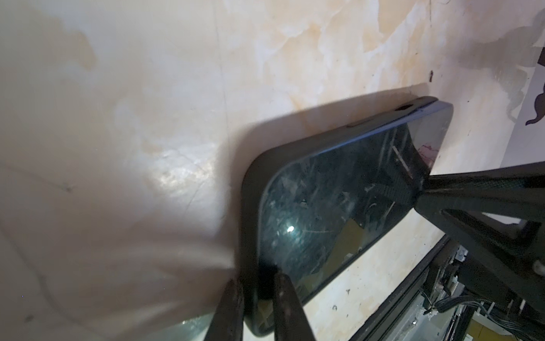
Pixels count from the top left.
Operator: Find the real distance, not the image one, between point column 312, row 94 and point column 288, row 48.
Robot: 2.0cm.
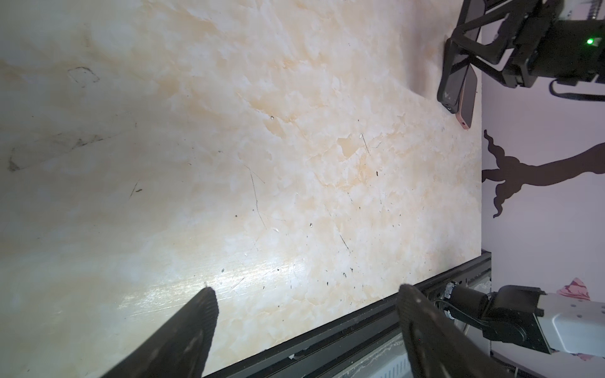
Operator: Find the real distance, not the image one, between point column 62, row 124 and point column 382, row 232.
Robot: 36.3cm.
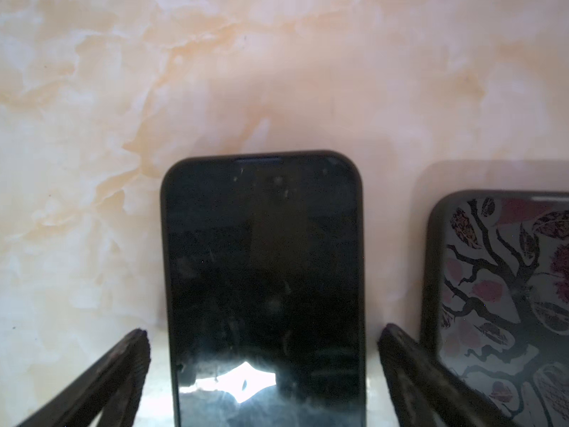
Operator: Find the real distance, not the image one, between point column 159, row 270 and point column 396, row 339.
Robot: 9.5cm.
